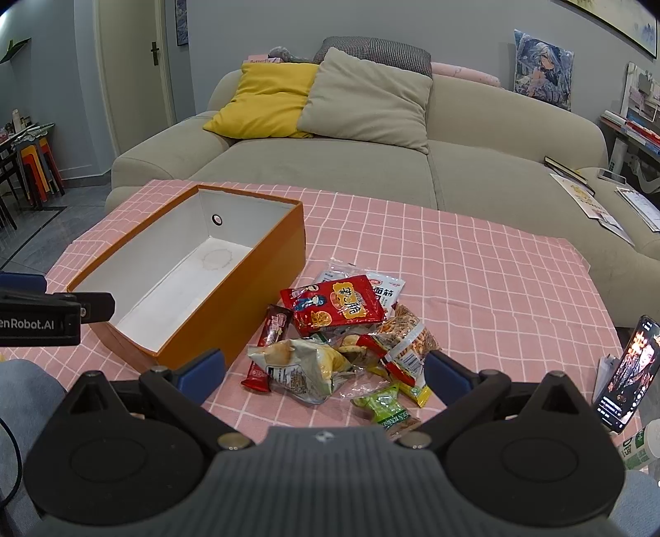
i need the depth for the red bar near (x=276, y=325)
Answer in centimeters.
39 cm.
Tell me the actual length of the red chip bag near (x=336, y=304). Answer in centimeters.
11 cm.
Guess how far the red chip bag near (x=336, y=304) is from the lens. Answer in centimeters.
38 cm.
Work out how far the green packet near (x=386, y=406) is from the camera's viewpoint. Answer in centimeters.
28 cm.
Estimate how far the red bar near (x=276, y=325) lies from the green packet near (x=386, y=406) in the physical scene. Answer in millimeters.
176 mm.
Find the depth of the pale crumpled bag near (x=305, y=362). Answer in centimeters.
30 cm.
